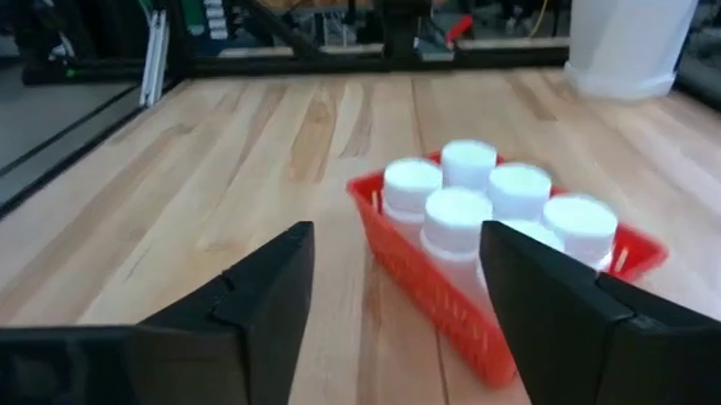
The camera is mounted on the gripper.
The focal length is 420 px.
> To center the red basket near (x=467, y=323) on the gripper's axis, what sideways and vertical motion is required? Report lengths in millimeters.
right by 37mm, down by 82mm
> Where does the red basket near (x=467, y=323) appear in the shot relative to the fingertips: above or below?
below
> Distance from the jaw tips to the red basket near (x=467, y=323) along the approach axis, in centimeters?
6.5cm
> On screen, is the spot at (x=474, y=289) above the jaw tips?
no
